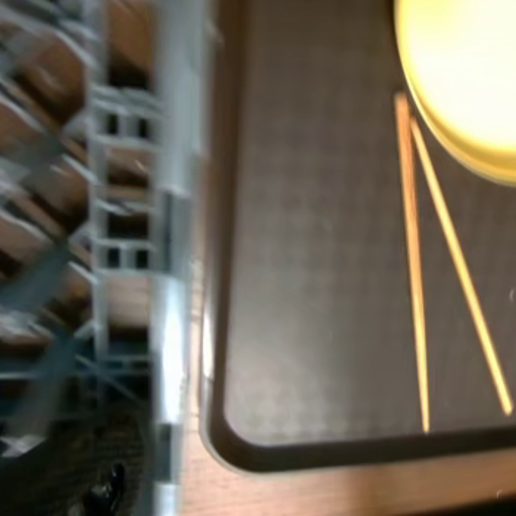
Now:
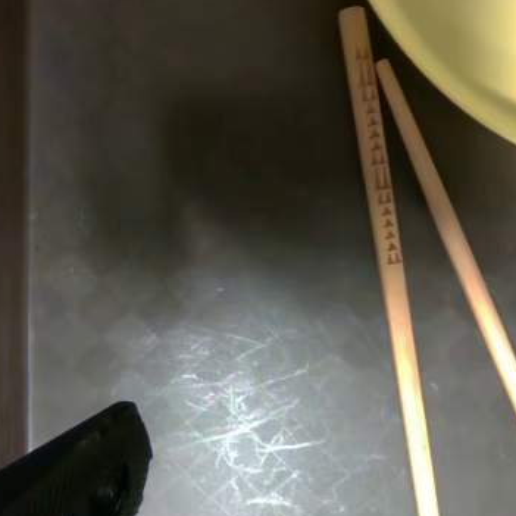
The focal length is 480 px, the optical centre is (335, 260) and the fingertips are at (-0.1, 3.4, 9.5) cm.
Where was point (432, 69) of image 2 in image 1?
[436, 133]
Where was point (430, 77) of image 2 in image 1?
[438, 140]
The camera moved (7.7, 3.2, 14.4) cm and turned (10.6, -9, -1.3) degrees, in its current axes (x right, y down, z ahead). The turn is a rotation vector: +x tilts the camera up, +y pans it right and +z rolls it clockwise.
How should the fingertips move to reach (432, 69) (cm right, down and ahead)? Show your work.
Same point in image 1: (436, 133)
Lens distortion: small
Without the rotation = (436, 133) rotated by (-10.6, 9, 1.3) degrees = (516, 224)
Shift in y = 224 - 69 = 155 px
Pixels from centre = 224 - 260 = -36 px
Depth = (focal length * move down - pixels from centre * move ahead) / shift = (480 * 3.2 - (-36) * 14.4) / 155 = (1536 - (-518.4)) / 155 = 2054.4 / 155 = 13.3 cm
Right of the camera = (x - centre x) * depth / focal length = (432 - 335) * 13.3 / 480 = 2.7 cm
Down from the camera = (y - centre y) * depth / focal length = (69 - 260) * 13.3 / 480 = -5.3 cm
Offset = (right, down, depth) - fingertips = (2.7, -5.3, 13.3) - (-0.1, 3.4, 9.5) = (2.8, -8.7, 3.8) cm
Between the fingers? no
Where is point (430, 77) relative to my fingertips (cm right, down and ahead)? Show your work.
Same point in image 1: (438, 140)
Lens distortion: small
Without the rotation = (438, 140) rotated by (-10.6, 9, 1.3) degrees = (518, 231)
Shift in y = 231 - 77 = 154 px
Pixels from centre = 231 - 260 = -29 px
Depth = (focal length * move down - pixels from centre * move ahead) / shift = (480 * 3.2 - (-29) * 14.4) / 154 = (1536 - (-417.6)) / 154 = 1953.6 / 154 = 12.7 cm
Right of the camera = (x - centre x) * depth / focal length = (430 - 335) * 12.7 / 480 = 2.5 cm
Down from the camera = (y - centre y) * depth / focal length = (77 - 260) * 12.7 / 480 = -4.8 cm
Offset = (right, down, depth) - fingertips = (2.5, -4.8, 12.7) - (-0.1, 3.4, 9.5) = (2.6, -8.2, 3.2) cm
Between the fingers? no
